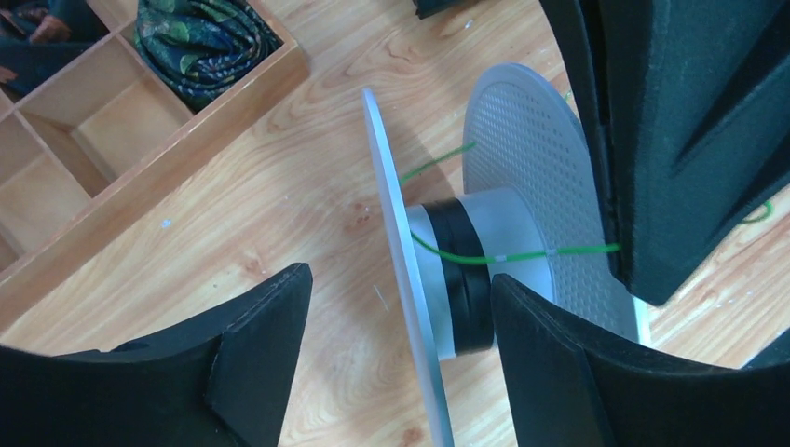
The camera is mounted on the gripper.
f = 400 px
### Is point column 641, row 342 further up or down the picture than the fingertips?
down

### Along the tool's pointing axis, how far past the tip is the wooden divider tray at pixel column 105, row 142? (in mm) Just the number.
165

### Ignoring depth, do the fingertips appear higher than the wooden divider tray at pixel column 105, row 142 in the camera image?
no

